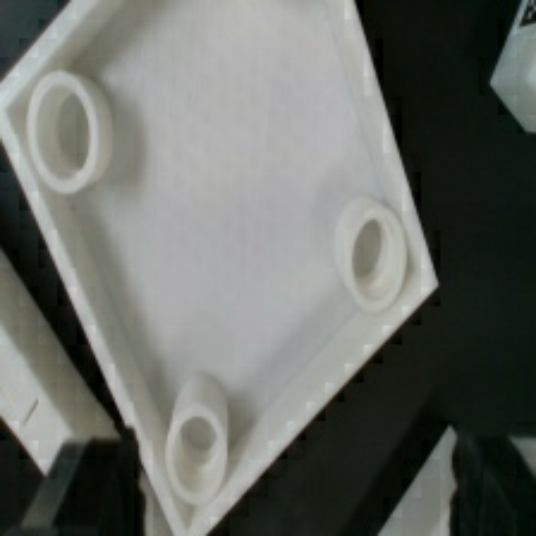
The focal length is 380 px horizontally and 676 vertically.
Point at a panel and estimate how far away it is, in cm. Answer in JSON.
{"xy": [228, 240], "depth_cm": 21.9}
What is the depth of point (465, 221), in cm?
23.3
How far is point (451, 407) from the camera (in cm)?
24.6
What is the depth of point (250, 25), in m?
0.207
